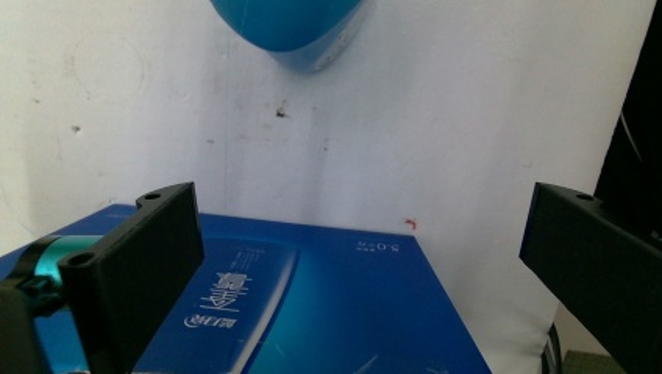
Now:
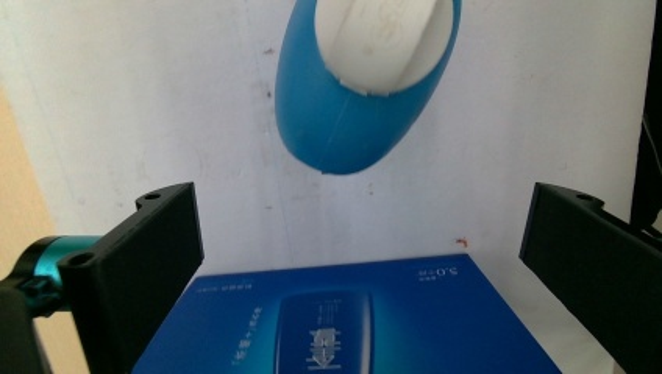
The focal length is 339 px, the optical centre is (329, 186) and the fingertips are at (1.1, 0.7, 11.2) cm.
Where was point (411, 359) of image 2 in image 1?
[321, 317]
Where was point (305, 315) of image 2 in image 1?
[218, 257]
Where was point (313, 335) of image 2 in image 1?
[219, 277]
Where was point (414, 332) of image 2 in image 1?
[334, 294]
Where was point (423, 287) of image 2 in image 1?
[359, 256]
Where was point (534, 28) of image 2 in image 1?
[530, 7]
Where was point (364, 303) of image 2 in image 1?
[289, 258]
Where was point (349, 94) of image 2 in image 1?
out of view
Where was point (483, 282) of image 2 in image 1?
[424, 265]
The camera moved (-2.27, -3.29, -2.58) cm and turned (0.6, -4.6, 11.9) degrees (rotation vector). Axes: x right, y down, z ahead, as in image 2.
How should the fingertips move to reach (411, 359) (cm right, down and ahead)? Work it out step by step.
Match in image 1: (321, 317)
Lens distortion: small
Corrected for the turn = (321, 317) rotated by (-0.6, 4.6, -11.9) degrees = (376, 318)
Disparity in y = 318 - 359 = -41 px
Pixels from centre = 318 - 186 = 132 px
Depth = (focal length · move down - pixels from centre · move ahead) / disparity = (339 · (-3.29) - 132 · (-2.58)) / (-41) = (-1115.31 - (-340.56)) / (-41) = -774.75 / (-41) = 18.9 cm
Right of the camera = (x - centre x) · depth / focal length = (411 - 329) · 18.9 / 339 = 4.6 cm
Down from the camera = (y - centre y) · depth / focal length = (359 - 186) · 18.9 / 339 = 9.6 cm
Offset = (right, down, depth) - fingertips = (4.6, 9.6, 18.9) - (1.1, 0.7, 11.2) = (3.5, 8.9, 7.7) cm
Between the fingers? no
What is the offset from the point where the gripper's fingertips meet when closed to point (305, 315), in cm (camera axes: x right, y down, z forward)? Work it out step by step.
Match in image 1: (218, 257)
Lens distortion: small
Corrected for the turn = (218, 257) rotated by (-0.6, 4.6, -11.9) degrees = (264, 277)
Disparity in x = 264 - 305 = -41 px
Pixels from centre = 264 - 329 = -65 px
Depth = (focal length · move right - pixels from centre · move ahead) / disparity = (339 · (-2.27) - (-65) · (-2.58)) / (-41) = (-769.53 - 167.7) / (-41) = -937.23 / (-41) = 22.9 cm
Right of the camera = (x - centre x) · depth / focal length = (305 - 329) · 22.9 / 339 = -1.6 cm
Down from the camera = (y - centre y) · depth / focal length = (315 - 186) · 22.9 / 339 = 8.7 cm
Offset = (right, down, depth) - fingertips = (-1.6, 8.7, 22.9) - (1.1, 0.7, 11.2) = (-2.7, 8.0, 11.7) cm
Between the fingers? no
